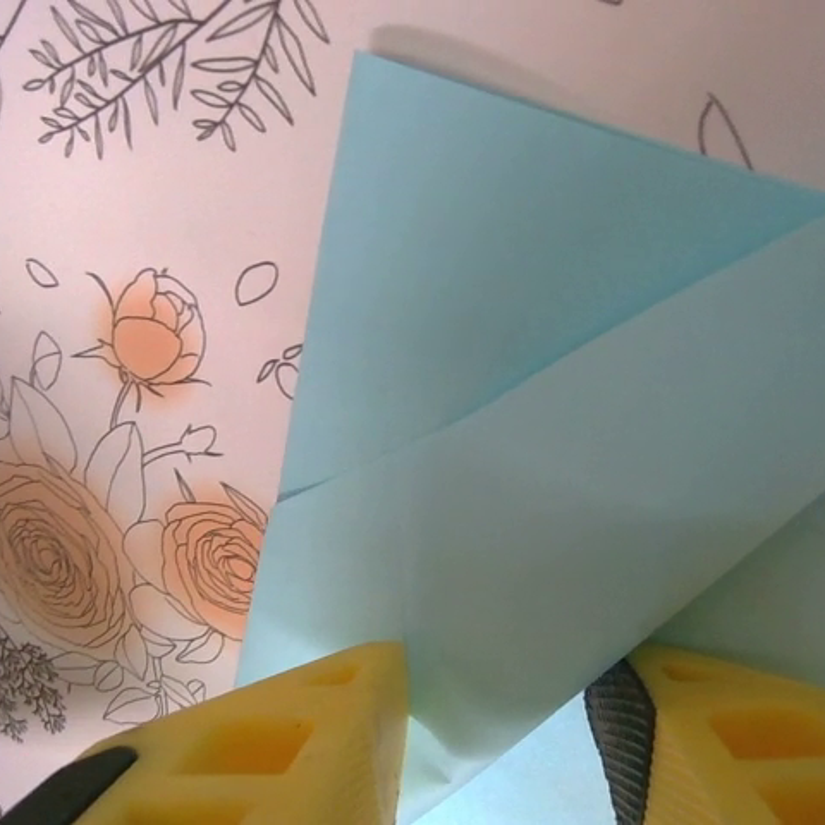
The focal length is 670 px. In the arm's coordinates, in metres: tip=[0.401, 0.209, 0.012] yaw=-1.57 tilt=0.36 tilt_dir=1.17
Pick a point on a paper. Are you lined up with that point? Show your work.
Paper: pixel (540, 531)
Going straight down, the gripper lands at: (513, 667)
Error right in the image ≈ 0.005 m
Error up in the image ≈ 0.024 m
Image right, in the arm's axes = (cos(yaw), sin(yaw)) = (cos(-1.57), sin(-1.57)) = (0.001, -1.000)
Image up, in the arm's axes = (-sin(yaw), cos(yaw)) = (1.000, 0.001)
Move = error right * image right + error up * image up = 0.005 * (0.001, -1.000) + 0.024 * (1.000, 0.001) = (0.024, -0.005) m
Target = tip + move = (0.401, 0.209) + (0.024, -0.005) = (0.425, 0.204) m
Length of the move = sqrt(0.024^2 + (-0.005)^2) = 0.025 m
Lined up (within 0.02 m)? 0.025 >= 0.02, so no
